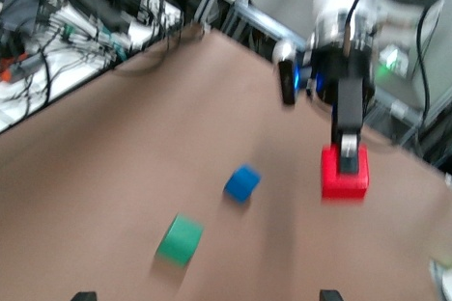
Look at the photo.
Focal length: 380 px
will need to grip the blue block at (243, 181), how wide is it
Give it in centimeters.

About 4.8cm

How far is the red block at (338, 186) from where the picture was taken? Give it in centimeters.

About 41.3cm

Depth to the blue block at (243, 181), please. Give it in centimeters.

About 74.9cm

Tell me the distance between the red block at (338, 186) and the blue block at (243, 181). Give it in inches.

About 13.7in

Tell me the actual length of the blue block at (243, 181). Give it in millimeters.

About 72mm

